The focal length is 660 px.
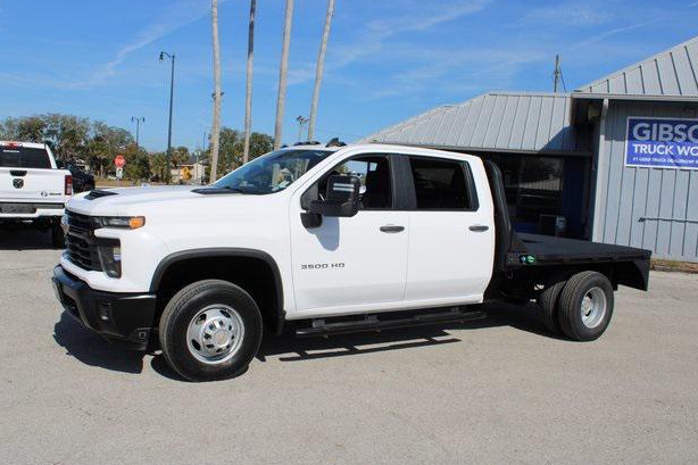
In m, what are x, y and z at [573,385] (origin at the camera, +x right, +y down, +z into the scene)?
(1.86, 1.27, 5.49)

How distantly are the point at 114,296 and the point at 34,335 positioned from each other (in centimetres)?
195

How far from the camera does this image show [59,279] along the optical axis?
526cm

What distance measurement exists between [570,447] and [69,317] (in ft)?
16.3

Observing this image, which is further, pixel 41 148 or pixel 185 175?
pixel 185 175

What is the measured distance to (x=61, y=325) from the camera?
254 inches

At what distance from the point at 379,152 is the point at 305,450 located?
2816 millimetres

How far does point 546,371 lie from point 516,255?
118 centimetres

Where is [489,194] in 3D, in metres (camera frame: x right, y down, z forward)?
(1.36, -0.36, 6.42)

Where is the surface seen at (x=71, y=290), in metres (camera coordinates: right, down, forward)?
(-2.07, 0.43, 4.92)

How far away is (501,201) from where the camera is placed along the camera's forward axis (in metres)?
6.49

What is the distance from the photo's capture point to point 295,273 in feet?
17.2

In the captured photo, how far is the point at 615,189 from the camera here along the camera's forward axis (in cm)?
1504

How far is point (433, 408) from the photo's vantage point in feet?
15.6

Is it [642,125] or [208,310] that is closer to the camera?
[208,310]

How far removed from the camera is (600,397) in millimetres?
5215

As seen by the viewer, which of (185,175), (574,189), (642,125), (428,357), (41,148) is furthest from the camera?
(185,175)

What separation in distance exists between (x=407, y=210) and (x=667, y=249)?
11.1 meters

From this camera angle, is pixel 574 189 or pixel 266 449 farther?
pixel 574 189

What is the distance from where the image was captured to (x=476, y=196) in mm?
6332

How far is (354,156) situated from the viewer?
5.75m

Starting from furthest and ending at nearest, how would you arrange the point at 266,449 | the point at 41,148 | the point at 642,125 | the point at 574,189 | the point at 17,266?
1. the point at 574,189
2. the point at 642,125
3. the point at 41,148
4. the point at 17,266
5. the point at 266,449

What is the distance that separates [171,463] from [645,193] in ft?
44.9
